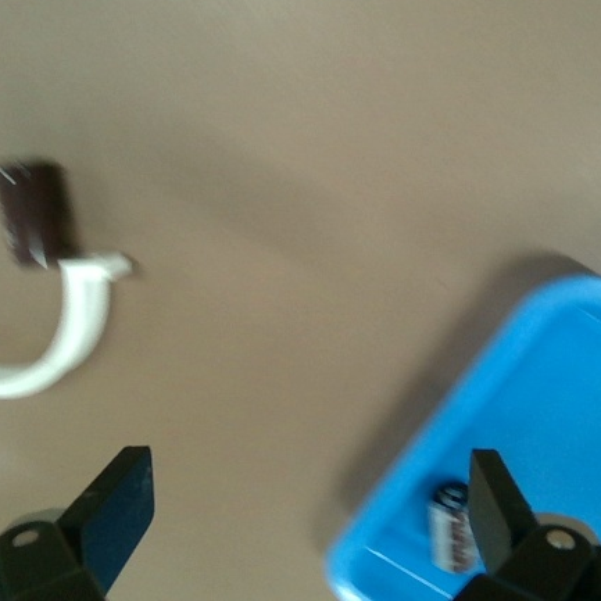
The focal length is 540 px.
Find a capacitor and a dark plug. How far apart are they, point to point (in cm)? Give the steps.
Capacitor: pixel (450, 525), depth ≈ 32.7 cm
Dark plug: pixel (36, 213), depth ≈ 31.1 cm
Gap across the image ≈ 30.9 cm
Depth gap = 32.7 - 31.1 = 1.6 cm
Distance = sqrt(gap across the image^2 + depth gap^2) = sqrt(30.9^2 + 1.6^2) = 30.9 cm
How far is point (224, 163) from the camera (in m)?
0.307
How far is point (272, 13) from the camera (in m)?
0.281
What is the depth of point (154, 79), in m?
0.299
